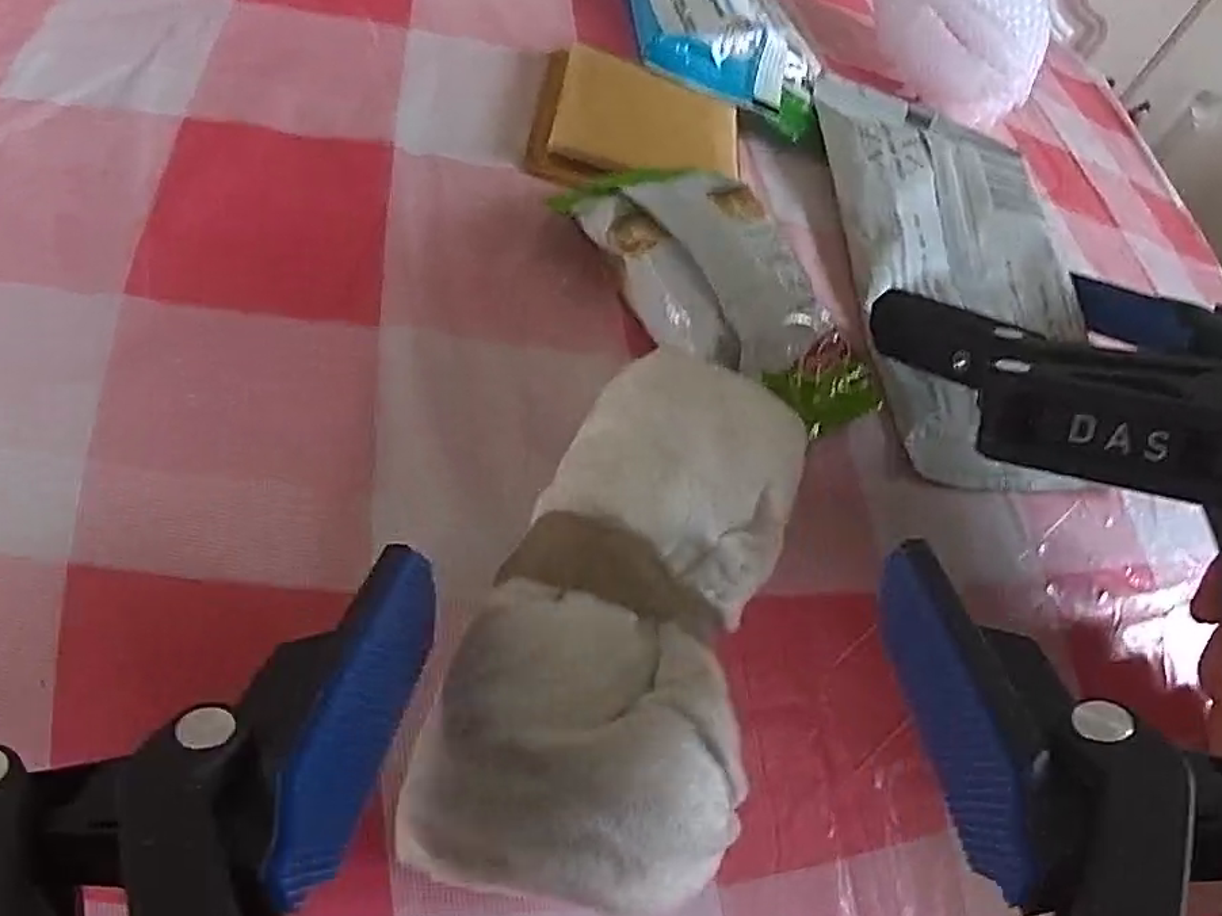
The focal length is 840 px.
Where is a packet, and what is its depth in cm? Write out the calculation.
Pixel: (715, 285)
Edge pixels: (631, 174), (831, 428)
Apparent span = √((831 - 631)² + (428 - 174)²) = 323 px
Physical span ≈ 7.6 cm
Distance = focal length · physical span / apparent span = 840 · 7.6 / 323 = 19.8 cm
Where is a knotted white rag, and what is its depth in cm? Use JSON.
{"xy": [580, 743], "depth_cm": 10.1}
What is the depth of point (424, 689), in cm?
12.8
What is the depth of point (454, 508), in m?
0.15
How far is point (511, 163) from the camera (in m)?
0.21
